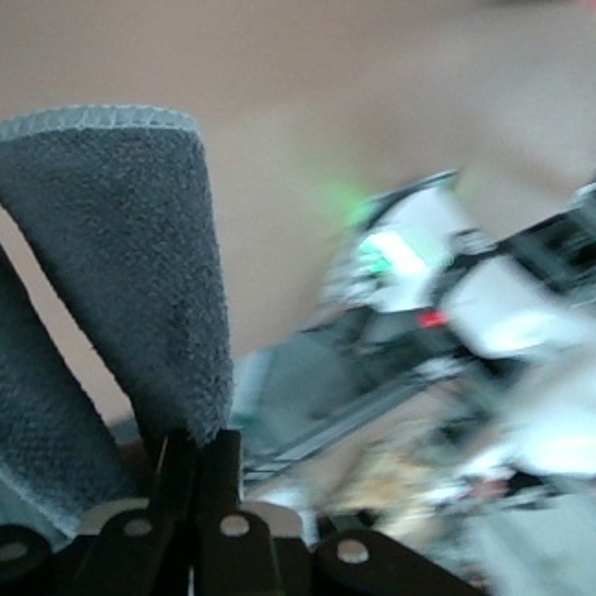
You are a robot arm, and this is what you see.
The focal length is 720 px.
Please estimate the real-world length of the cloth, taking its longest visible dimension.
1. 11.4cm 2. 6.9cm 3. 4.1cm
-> 2. 6.9cm
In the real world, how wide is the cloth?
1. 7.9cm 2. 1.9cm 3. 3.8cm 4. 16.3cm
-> 3. 3.8cm
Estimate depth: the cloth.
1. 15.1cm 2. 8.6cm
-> 1. 15.1cm
